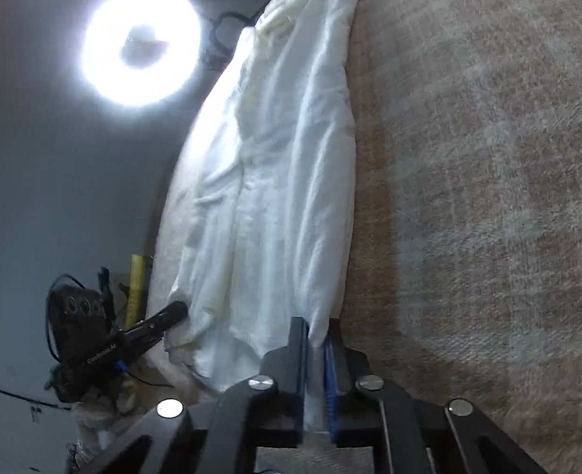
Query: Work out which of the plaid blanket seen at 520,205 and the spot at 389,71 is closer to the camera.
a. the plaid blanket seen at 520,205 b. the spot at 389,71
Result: a. the plaid blanket seen at 520,205
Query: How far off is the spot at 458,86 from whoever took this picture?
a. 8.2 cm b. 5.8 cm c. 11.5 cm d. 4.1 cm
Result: c. 11.5 cm
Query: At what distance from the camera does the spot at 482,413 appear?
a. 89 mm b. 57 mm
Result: b. 57 mm
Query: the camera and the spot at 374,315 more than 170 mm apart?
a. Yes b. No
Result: b. No
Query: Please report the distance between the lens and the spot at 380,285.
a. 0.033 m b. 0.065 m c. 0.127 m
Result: c. 0.127 m
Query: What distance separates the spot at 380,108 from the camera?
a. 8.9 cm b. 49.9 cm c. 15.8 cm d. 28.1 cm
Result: c. 15.8 cm
